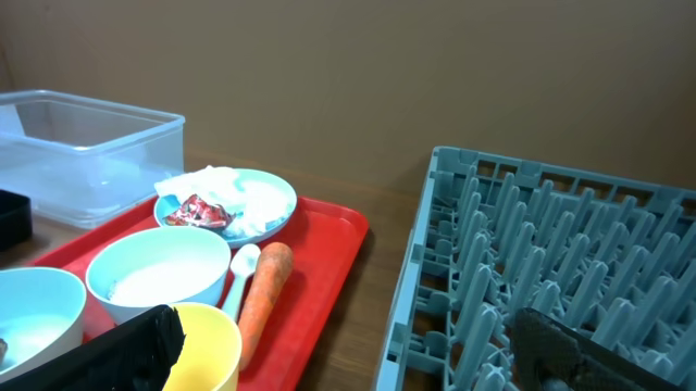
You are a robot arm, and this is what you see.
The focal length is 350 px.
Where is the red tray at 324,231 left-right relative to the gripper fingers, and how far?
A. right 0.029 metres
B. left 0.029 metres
B
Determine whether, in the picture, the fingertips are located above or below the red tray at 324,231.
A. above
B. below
B
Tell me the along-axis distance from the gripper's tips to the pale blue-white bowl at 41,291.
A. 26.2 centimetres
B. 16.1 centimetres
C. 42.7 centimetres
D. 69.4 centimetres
B
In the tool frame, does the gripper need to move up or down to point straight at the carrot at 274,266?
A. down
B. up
A
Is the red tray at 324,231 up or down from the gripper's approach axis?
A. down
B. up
A
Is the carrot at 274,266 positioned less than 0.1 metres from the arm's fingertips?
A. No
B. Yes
A
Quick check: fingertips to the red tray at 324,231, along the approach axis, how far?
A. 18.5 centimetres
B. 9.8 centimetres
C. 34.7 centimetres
C
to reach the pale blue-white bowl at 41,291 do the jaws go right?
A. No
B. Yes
A
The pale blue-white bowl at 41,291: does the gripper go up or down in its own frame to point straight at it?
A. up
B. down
B
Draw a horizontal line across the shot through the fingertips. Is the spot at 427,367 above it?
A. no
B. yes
A
